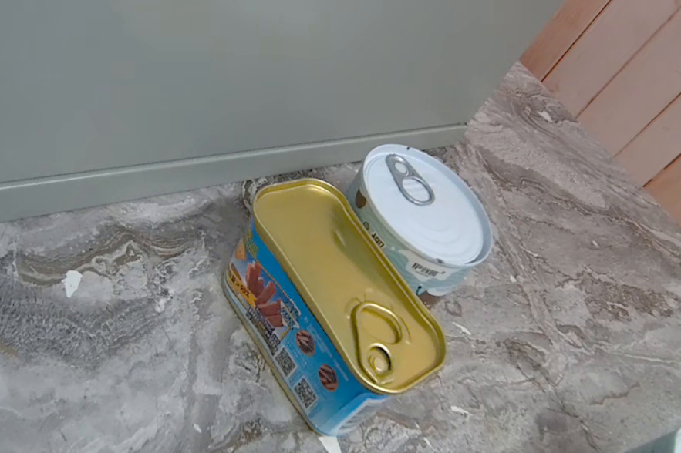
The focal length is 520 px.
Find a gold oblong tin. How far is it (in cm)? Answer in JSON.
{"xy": [382, 327], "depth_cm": 21.7}
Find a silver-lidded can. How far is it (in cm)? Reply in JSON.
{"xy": [419, 208], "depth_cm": 25.7}
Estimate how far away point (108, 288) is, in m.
0.228
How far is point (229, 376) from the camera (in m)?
0.228
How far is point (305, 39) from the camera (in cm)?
24.4
